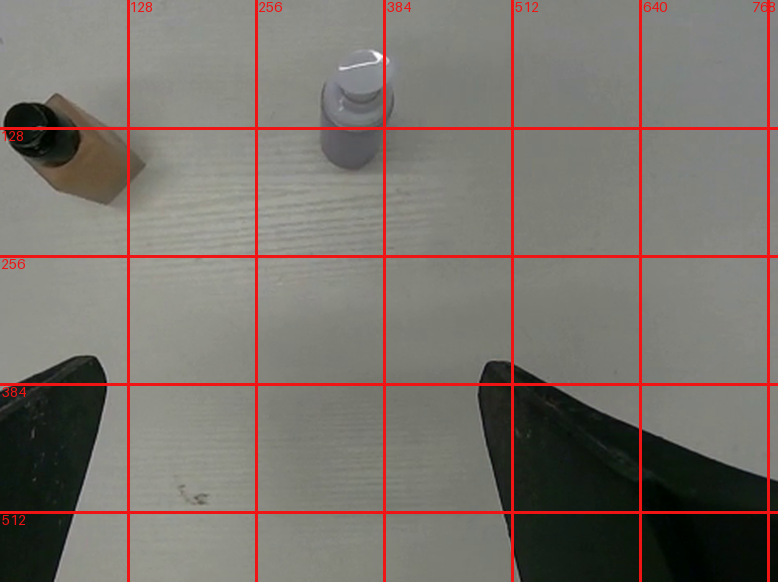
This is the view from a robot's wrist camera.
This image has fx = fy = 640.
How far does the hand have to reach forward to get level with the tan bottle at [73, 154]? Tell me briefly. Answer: 134 mm or so.
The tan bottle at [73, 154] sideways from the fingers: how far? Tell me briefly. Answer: Roughly 96 mm left for the tan bottle at [73, 154].
